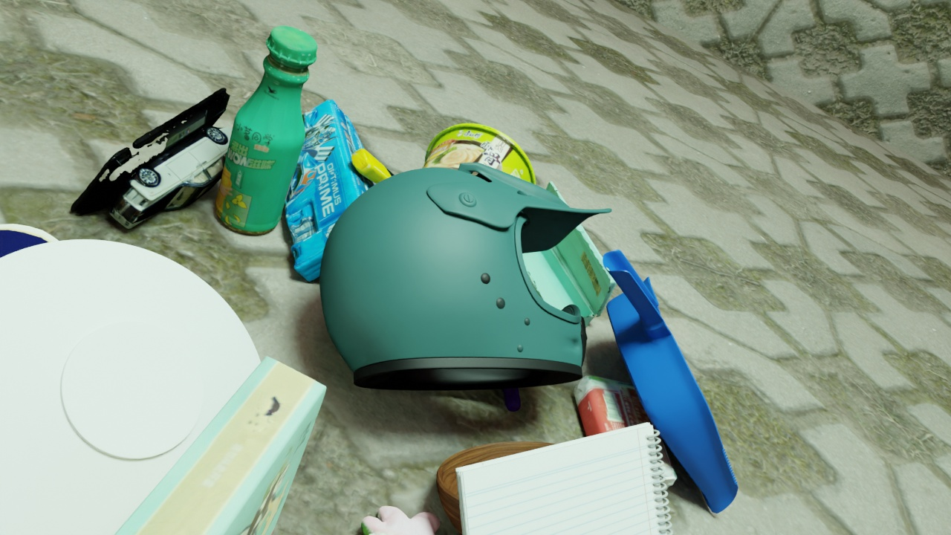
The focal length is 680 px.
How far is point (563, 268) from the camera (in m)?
0.81
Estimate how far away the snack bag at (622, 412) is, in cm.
68.9
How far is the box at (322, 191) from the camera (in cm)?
78.5
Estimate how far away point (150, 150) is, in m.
0.66
